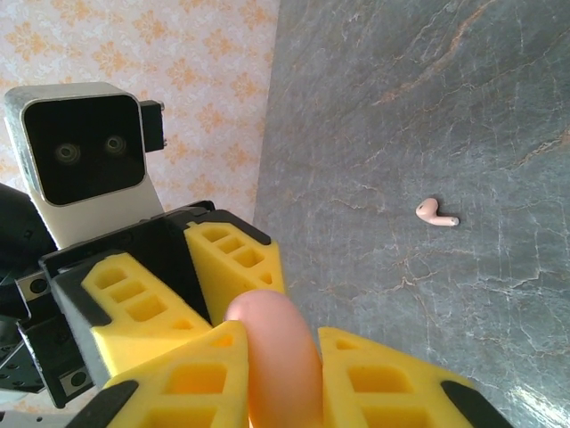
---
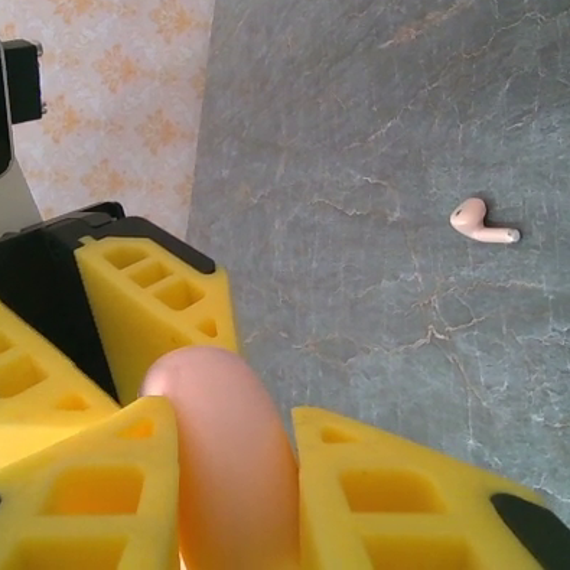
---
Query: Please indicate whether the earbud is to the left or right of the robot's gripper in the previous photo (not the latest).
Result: right
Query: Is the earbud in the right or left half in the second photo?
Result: right
